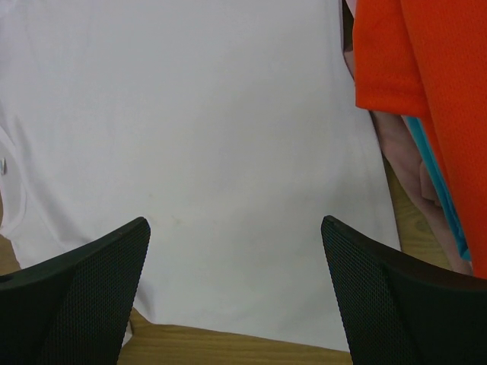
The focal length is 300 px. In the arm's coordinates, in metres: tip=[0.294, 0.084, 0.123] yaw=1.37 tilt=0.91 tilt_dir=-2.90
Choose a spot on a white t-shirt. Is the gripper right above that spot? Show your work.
White t-shirt: pixel (203, 118)
Going straight down, the gripper lands at: (302, 199)
Gap right in the image ≈ -0.094 m
Gap up in the image ≈ 0.073 m
Image right, in the arm's axes = (cos(yaw), sin(yaw)) = (cos(1.37), sin(1.37)) = (0.199, 0.980)
Image up, in the arm's axes = (-sin(yaw), cos(yaw)) = (-0.980, 0.199)
Move = gap right × image right + gap up × image up = -0.094 × (0.199, 0.980) + 0.073 × (-0.980, 0.199) = (-0.090, -0.078) m
Goal = tip + move = (0.294, 0.084) + (-0.090, -0.078) = (0.204, 0.006) m
Distance to move = √((-0.090)² + (-0.078)²) = 0.119 m
Lined up (within 0.02 m)? 0.119 ≥ 0.02, so no
